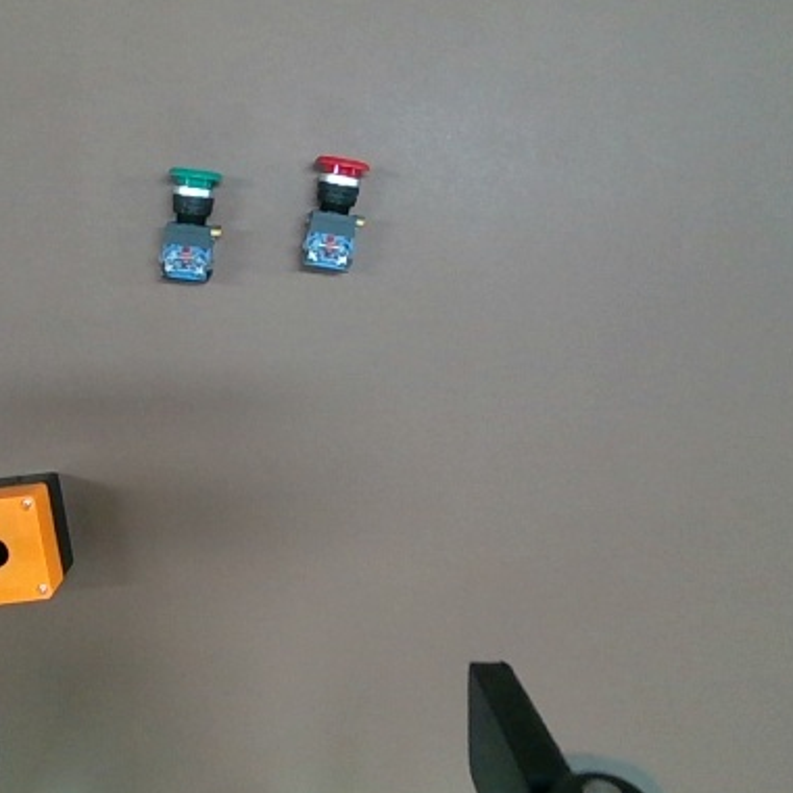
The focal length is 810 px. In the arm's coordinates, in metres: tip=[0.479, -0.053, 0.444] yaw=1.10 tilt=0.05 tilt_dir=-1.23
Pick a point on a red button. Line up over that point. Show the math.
Red button: at (334, 213)
Spot straight below the gripper: (284, 373)
Offset right in the picture ≈ 0.036 m
Offset up in the picture ≈ 0.116 m
Picture right, in the arm's axes = (cos(yaw), sin(yaw)) = (cos(1.10), sin(1.10)) = (0.454, 0.891)
Picture up, in the arm's axes = (-sin(yaw), cos(yaw)) = (-0.891, 0.454)
Move = offset right × picture right + offset up × picture up = 0.036 × (0.454, 0.891) + 0.116 × (-0.891, 0.454) = (-0.087, 0.085) m
New position = tip + move = (0.479, -0.053) + (-0.087, 0.085) = (0.392, 0.032) m
Distance to move = √((-0.087)² + 0.085²) = 0.122 m
Already lined up (within 0.02 m)? 0.122 ≥ 0.02, so no
